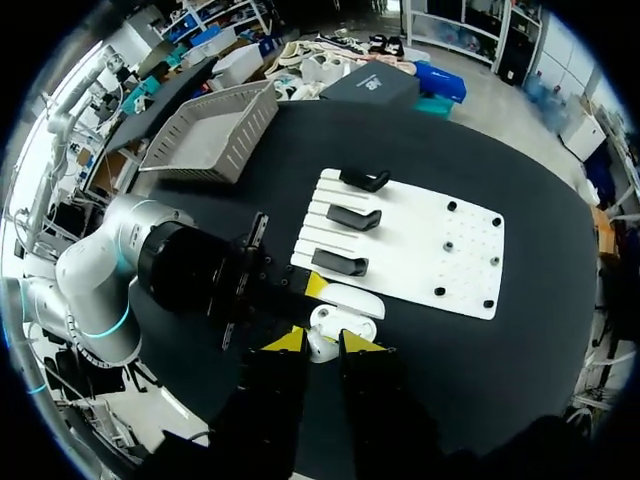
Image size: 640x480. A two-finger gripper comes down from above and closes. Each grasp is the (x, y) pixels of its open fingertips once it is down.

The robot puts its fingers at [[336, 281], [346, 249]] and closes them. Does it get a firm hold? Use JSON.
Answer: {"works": true}

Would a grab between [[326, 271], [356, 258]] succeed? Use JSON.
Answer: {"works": false, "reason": "too_narrow"}

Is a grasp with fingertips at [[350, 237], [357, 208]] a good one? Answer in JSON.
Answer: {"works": true}

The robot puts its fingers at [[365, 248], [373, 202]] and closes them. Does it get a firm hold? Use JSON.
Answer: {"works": true}

